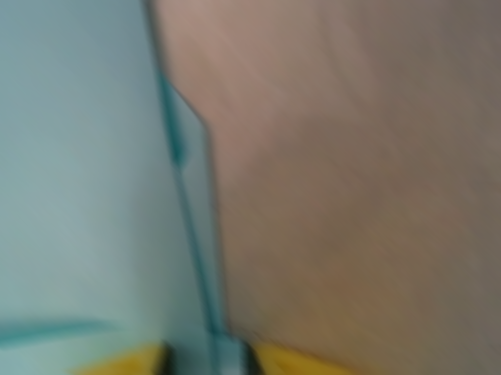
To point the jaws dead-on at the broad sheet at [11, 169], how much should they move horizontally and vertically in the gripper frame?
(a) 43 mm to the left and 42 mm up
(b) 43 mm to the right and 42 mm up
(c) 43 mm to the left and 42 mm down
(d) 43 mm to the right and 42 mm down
(a) 43 mm to the left and 42 mm up

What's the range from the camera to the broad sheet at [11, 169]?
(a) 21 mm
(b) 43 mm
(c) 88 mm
(c) 88 mm

